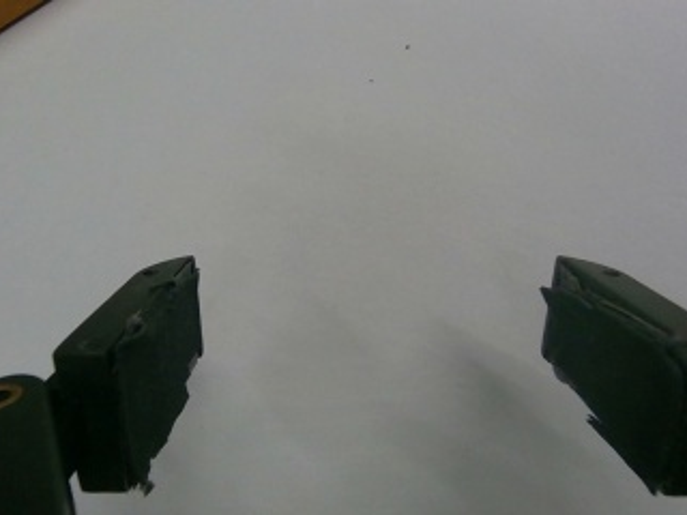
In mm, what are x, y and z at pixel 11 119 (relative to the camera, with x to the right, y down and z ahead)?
(-121, -50, 166)

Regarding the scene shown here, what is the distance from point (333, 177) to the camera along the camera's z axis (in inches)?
6.04

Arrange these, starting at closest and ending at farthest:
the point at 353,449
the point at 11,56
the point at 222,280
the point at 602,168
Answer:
1. the point at 353,449
2. the point at 222,280
3. the point at 602,168
4. the point at 11,56

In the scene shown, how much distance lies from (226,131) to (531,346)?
12.0 cm

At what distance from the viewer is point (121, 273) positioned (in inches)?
5.31

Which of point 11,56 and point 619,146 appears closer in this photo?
point 619,146

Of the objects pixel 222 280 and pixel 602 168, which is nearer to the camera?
pixel 222 280

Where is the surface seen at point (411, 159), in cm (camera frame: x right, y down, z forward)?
(2.3, -3.3, 15.8)

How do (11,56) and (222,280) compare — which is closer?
(222,280)

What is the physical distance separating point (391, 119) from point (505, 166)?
0.04m

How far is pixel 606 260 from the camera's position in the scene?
14.1 centimetres

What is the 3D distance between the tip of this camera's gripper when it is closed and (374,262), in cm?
2.6

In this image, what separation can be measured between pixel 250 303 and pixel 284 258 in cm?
1.7

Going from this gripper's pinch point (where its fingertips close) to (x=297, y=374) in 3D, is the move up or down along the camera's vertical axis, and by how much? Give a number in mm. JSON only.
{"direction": "down", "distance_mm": 24}

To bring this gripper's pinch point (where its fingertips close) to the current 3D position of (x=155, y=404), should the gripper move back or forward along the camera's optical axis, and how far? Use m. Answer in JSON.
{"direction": "back", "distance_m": 0.041}

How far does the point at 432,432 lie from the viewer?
11.6 cm

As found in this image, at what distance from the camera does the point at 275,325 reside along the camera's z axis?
0.13m

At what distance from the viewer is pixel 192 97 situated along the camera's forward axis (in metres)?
0.17

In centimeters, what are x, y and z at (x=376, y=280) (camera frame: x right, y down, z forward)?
(1.0, 0.7, 13.6)

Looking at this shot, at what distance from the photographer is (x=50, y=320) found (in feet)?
0.42

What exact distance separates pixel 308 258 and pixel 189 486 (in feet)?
0.22

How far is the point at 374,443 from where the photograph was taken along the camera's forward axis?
4.50 inches

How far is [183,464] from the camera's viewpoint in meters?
0.11

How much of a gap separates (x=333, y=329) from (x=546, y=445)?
0.06 meters

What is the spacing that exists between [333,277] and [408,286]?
0.071 ft

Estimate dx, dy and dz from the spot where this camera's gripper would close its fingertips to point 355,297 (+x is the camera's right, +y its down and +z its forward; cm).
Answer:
(-0.3, 0.5, 2.0)

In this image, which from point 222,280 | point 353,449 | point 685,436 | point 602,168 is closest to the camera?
point 685,436
